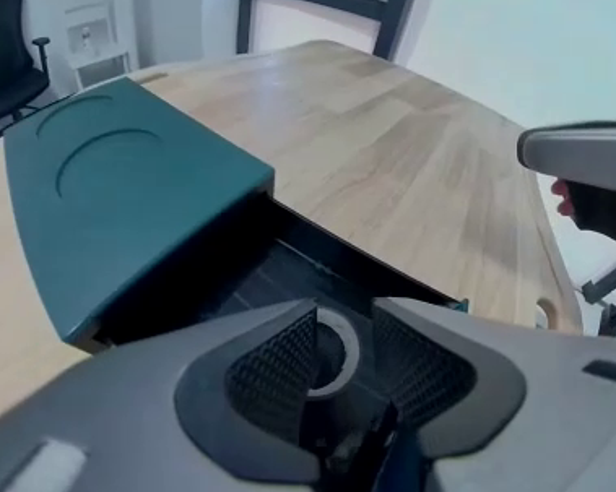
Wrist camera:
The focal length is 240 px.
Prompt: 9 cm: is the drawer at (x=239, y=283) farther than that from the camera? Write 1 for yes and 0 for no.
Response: 1

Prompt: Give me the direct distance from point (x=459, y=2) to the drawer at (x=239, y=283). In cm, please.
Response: About 120.1 cm.

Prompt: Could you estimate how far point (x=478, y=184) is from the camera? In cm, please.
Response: Close to 30.0 cm.

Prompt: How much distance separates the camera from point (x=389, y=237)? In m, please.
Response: 0.229 m from the camera.

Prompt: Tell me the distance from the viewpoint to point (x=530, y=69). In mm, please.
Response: That's 555 mm.

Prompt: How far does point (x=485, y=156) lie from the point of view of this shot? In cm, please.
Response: Somewhere near 35.1 cm.

